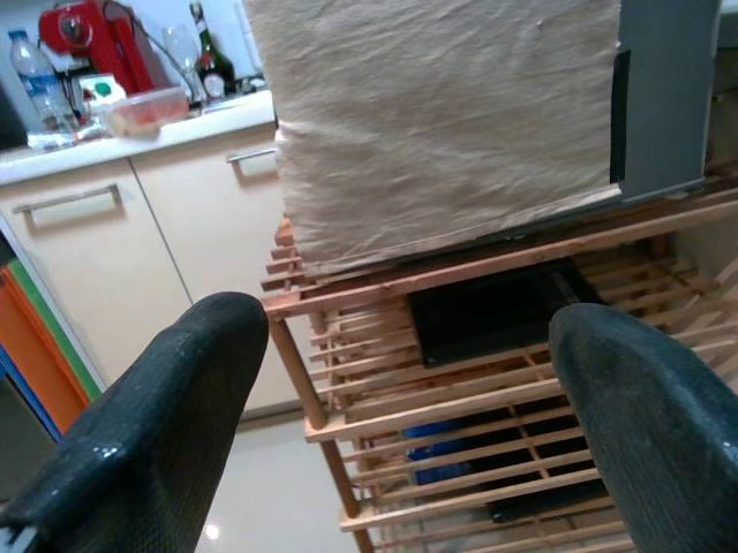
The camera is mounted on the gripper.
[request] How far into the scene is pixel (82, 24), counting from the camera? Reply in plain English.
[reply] Close to 986 millimetres.
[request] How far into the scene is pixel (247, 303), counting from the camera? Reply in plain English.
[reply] Close to 96 millimetres.
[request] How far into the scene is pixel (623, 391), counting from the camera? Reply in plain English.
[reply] Close to 75 millimetres.
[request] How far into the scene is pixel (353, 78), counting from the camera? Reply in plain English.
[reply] Close to 410 millimetres.
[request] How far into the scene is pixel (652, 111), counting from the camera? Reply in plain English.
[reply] Close to 449 millimetres.
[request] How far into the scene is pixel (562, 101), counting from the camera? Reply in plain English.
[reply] Close to 431 millimetres.
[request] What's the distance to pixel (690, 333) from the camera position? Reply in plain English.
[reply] Its depth is about 678 millimetres.
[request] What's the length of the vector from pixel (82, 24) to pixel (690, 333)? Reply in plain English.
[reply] Straight line: 1285 millimetres.
